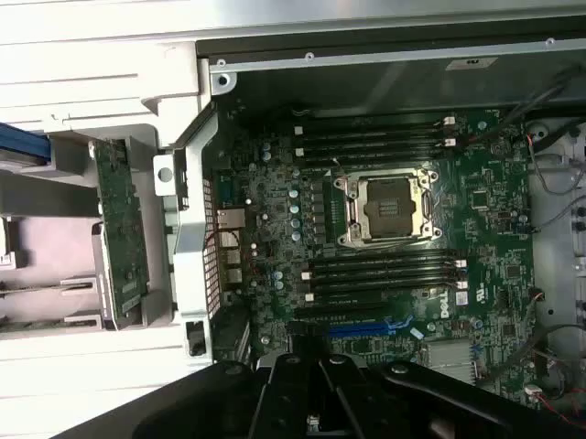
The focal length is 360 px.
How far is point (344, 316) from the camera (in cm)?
35.7
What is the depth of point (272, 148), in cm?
35.3
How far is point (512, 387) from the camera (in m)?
0.361
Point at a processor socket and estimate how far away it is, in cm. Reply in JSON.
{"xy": [389, 205], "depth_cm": 35.3}
